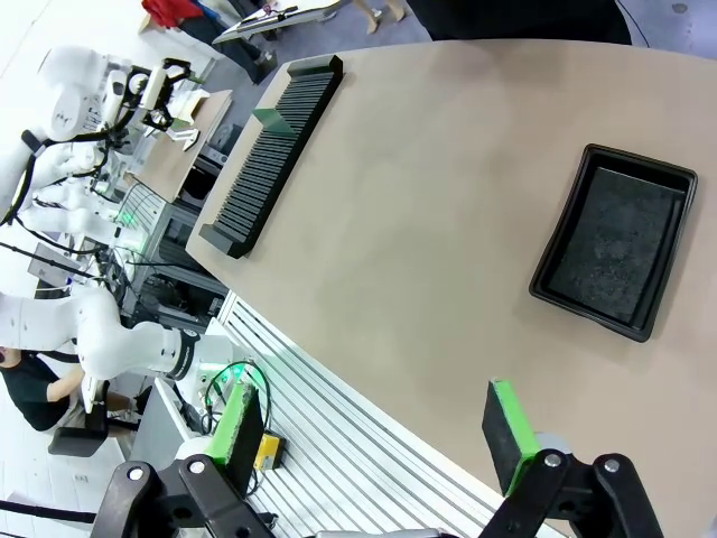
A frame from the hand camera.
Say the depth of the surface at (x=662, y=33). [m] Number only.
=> 1.126
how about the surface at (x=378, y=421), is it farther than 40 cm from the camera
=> Yep.
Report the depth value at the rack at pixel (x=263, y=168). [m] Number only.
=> 0.844
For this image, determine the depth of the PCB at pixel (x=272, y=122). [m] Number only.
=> 0.829
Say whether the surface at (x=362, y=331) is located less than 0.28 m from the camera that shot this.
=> Nope.
